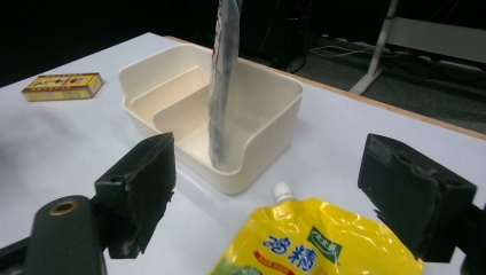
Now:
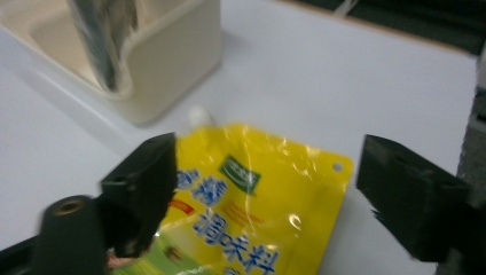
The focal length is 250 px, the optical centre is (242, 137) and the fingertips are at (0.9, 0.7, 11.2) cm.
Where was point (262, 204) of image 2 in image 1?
[348, 273]
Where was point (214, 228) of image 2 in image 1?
out of view
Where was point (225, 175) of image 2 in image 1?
[313, 245]
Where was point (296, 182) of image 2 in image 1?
[374, 255]
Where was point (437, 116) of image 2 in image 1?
out of view
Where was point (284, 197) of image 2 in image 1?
[365, 268]
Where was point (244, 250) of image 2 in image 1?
out of view
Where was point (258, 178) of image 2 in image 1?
[340, 249]
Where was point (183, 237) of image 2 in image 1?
out of view
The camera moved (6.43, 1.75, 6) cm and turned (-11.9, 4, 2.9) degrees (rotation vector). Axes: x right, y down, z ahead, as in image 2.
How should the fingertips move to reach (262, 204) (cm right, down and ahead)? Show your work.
Match in image 1: (348, 273)
Lens distortion: small
Corrected for the turn = (348, 273) rotated by (11.9, -4, -2.9) degrees = (325, 205)
Disparity in x = 325 - 262 = 63 px
Pixels from centre = 325 - 242 = 83 px
Depth = (focal length * move right - pixels from centre * move ahead) / disparity = (250 * 6.43 - 83 * 6) / 63 = (1607.5 - 498) / 63 = 1109.5 / 63 = 17.6 cm
Right of the camera = (x - centre x) * depth / focal length = (262 - 242) * 17.6 / 250 = 1.4 cm
Down from the camera = (y - centre y) * depth / focal length = (204 - 137) * 17.6 / 250 = 4.7 cm
From the fingertips = (right, down, depth) - fingertips = (1.4, 4.7, 17.6) - (0.9, 0.7, 11.2) = (0.5, 4.0, 6.4) cm
If I closed now, would that point be between the fingertips? no
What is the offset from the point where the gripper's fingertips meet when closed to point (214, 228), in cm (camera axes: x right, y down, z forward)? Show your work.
Match in image 1: out of view, so can't triangulate
Depth: about 16.0 cm
Right of the camera = (x - centre x) * depth / focal length = (214 - 242) * 16.0 / 250 = -1.8 cm
Down from the camera = (y - centre y) * depth / focal length = (228 - 137) * 16.0 / 250 = 5.8 cm
From the fingertips = (right, down, depth) - fingertips = (-1.8, 5.8, 16.0) - (0.9, 0.7, 11.2) = (-2.7, 5.1, 4.8) cm
If I closed now, would that point be between the fingertips? no
